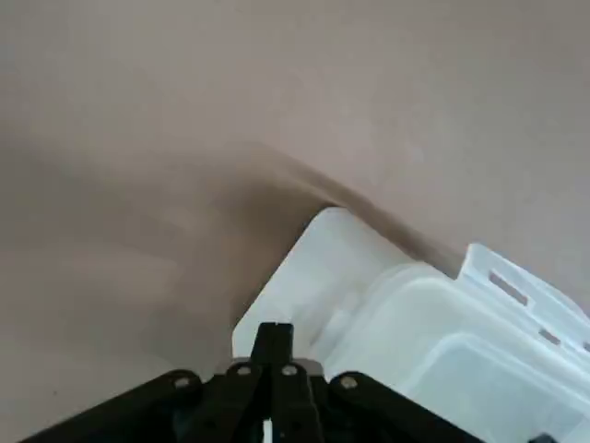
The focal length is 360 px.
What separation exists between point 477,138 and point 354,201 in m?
0.10

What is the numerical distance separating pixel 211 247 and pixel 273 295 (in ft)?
0.17

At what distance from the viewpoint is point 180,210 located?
0.744 ft

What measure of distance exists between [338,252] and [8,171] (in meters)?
0.19

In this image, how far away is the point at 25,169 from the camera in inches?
7.71

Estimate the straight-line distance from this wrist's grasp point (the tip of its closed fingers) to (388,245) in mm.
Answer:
78

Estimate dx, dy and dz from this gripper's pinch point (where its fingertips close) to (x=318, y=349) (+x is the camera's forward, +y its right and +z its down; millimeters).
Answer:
(5, 18, 5)

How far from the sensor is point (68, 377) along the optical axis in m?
0.25

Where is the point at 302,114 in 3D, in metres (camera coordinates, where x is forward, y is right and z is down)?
(0.223, 0.004, -0.070)

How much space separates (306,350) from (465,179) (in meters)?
0.19

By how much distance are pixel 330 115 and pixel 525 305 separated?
6.02 inches

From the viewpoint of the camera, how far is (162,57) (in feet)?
0.63

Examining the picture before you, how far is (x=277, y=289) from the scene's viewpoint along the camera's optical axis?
235mm

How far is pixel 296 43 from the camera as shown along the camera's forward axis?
0.21 m

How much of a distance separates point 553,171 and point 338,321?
250 millimetres

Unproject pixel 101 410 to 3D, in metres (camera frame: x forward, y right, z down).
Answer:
(0.091, -0.050, 0.047)

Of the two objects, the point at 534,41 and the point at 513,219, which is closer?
the point at 534,41

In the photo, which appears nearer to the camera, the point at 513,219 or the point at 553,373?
the point at 553,373

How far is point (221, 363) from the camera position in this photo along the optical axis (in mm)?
280

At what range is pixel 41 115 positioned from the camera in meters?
0.19

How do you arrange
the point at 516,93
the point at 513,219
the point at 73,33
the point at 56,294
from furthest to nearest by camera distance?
the point at 513,219 → the point at 516,93 → the point at 56,294 → the point at 73,33

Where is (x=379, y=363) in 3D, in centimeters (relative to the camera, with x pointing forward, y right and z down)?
(14.0, 3.2, 5.3)

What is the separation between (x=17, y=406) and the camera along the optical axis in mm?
249

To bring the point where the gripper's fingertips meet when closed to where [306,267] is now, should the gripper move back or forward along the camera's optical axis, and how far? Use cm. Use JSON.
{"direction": "forward", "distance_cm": 6.1}

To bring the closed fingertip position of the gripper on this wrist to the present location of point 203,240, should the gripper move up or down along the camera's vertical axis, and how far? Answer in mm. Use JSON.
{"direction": "up", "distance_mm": 42}

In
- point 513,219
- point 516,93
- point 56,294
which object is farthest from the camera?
point 513,219
